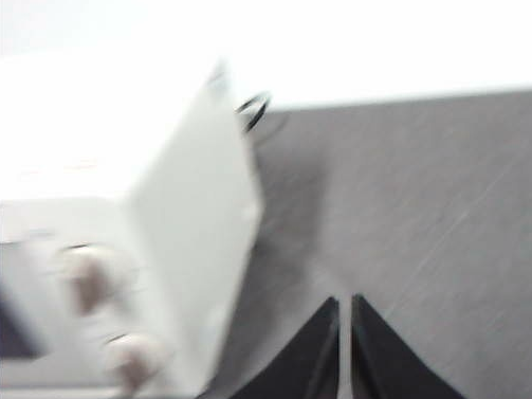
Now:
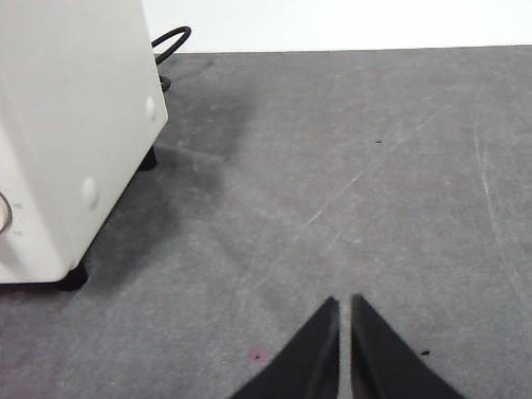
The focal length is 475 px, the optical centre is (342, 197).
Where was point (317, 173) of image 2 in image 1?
[388, 258]
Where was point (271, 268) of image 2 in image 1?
hidden
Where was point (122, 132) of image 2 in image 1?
[232, 251]
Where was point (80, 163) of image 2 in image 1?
[210, 298]
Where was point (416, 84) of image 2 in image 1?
[473, 142]
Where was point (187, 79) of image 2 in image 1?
[265, 146]
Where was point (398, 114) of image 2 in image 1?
[457, 184]
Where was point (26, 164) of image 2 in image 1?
[182, 324]
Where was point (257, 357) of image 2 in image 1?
out of view
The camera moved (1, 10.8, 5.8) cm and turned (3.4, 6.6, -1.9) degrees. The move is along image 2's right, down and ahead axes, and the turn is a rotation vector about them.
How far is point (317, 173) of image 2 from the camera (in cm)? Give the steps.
Same point in image 1: (388, 258)
Lens distortion: small
With the camera's turn undone = (388, 258) rotated by (-3.4, -6.6, 1.9) degrees = (331, 287)
Disparity in y = 287 - 173 = 114 px
Pixels from centre = 287 - 197 = 90 px
Depth = (focal length · move down - pixels from centre · move ahead) / disparity = (475 · 10.8 - 90 · 5.8) / 114 = (5130 - 522) / 114 = 4608 / 114 = 40.4 cm
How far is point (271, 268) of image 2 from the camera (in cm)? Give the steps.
Same point in image 1: hidden, so can't triangulate
Depth ≈ 30.5 cm
